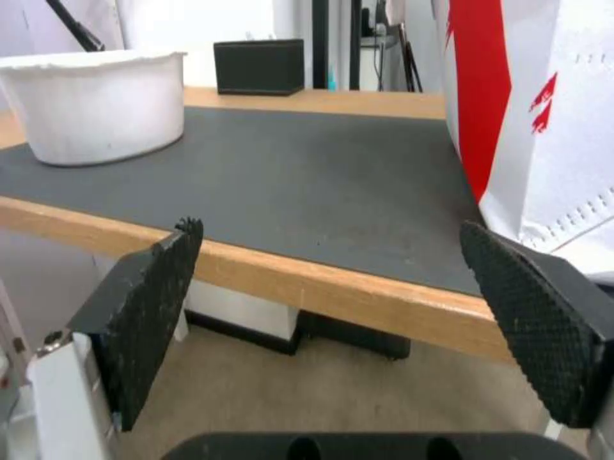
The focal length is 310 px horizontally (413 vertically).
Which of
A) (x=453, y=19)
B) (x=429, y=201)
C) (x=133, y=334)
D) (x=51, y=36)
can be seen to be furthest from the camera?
(x=51, y=36)

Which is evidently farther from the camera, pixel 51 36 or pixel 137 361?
pixel 51 36

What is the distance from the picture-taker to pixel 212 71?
3.152 ft

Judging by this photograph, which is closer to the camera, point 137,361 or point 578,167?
point 137,361

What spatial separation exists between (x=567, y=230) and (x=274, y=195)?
242 mm

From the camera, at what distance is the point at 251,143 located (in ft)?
1.538

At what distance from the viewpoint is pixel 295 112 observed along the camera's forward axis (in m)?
0.617

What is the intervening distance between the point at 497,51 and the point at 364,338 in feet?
3.665

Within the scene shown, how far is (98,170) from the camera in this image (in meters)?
0.406

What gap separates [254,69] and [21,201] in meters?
0.541

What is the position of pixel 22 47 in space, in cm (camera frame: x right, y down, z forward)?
(-95.7, -45.2, 104.6)

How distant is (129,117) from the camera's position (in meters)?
0.383

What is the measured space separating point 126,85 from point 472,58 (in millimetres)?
365

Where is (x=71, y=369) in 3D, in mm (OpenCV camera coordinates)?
(-49, 22, 64)

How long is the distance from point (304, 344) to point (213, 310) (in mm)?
394

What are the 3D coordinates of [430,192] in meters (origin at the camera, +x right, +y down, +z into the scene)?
(0.127, -0.027, 0.321)

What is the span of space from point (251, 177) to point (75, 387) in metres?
0.315

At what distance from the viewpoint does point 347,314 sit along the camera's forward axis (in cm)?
23.4

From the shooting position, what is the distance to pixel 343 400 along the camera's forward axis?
106.7cm

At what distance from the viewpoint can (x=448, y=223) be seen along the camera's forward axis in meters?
0.275

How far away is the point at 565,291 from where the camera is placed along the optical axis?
3.17 inches

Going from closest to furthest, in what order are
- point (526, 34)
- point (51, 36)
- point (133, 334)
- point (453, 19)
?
1. point (133, 334)
2. point (526, 34)
3. point (453, 19)
4. point (51, 36)
